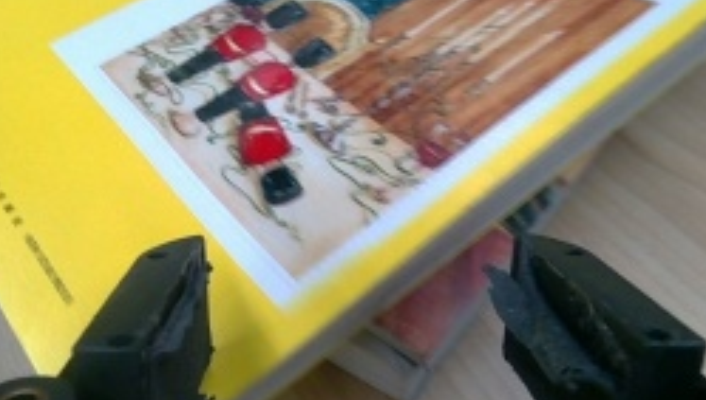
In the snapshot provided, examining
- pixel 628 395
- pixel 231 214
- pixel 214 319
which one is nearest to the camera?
pixel 628 395

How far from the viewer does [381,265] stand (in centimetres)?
11.4

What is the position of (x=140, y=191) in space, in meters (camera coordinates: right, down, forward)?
(-0.045, -0.002, 0.127)

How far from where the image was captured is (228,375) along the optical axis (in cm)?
9.4

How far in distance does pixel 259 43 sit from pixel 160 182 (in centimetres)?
4.6

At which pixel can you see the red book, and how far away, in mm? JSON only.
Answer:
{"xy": [446, 307], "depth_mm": 129}

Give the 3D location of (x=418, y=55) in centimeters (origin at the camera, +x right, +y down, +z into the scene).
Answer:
(1.5, -3.4, 15.0)

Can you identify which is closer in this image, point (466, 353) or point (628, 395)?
point (628, 395)

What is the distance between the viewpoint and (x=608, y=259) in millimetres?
198

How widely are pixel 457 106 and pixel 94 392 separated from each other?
3.91 inches

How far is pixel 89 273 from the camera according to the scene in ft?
0.337

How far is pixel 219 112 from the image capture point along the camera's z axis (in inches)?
5.52

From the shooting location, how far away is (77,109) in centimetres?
14.1

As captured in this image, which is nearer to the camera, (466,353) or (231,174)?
(231,174)

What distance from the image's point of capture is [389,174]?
0.127 metres

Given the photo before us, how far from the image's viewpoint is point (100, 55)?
151mm

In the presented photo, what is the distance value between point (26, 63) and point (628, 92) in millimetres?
145

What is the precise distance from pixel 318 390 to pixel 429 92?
0.086 m
